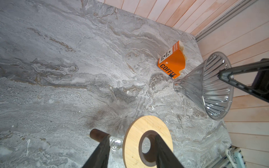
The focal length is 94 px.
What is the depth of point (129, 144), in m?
0.179
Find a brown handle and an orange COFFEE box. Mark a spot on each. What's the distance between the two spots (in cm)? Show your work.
Brown handle: at (96, 134), depth ≈ 21.5 cm
Orange COFFEE box: at (171, 64), depth ≈ 40.7 cm
Difference across the image ≈ 31.9 cm
Depth difference = 40.7 − 21.5 = 19.2 cm
Total distance = √(difference across the image² + depth difference²) = √(31.9² + 19.2²) = 37.2 cm
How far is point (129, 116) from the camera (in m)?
0.322
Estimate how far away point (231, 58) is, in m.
0.590
